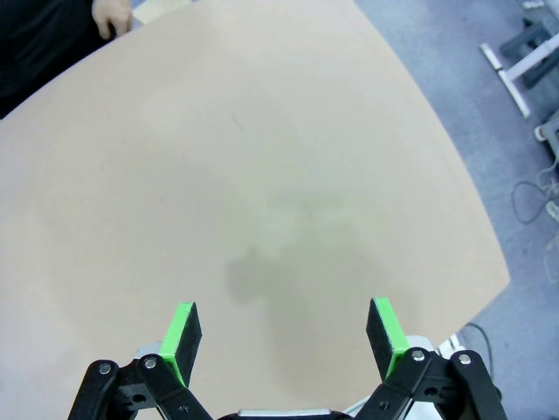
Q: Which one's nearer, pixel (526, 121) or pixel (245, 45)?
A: pixel (245, 45)
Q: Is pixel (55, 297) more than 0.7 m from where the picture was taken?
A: Nope.
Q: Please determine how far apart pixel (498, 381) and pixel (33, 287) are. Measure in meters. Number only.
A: 1.952
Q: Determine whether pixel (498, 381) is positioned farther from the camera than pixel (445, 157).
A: Yep.
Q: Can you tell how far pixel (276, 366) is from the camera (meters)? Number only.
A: 0.345
